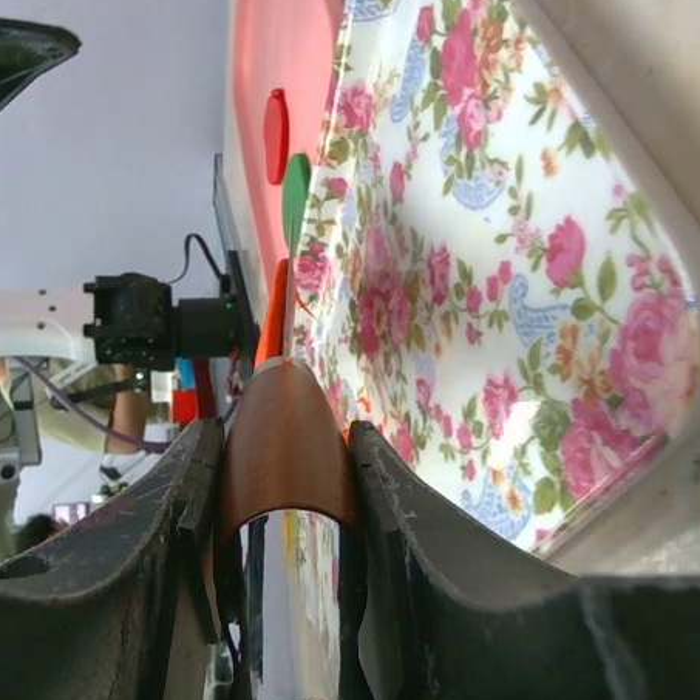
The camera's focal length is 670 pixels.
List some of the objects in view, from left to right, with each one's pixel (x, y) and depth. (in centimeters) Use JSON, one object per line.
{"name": "red disc", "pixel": [277, 115], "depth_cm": 45.3}
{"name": "green disc", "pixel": [295, 183], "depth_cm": 40.9}

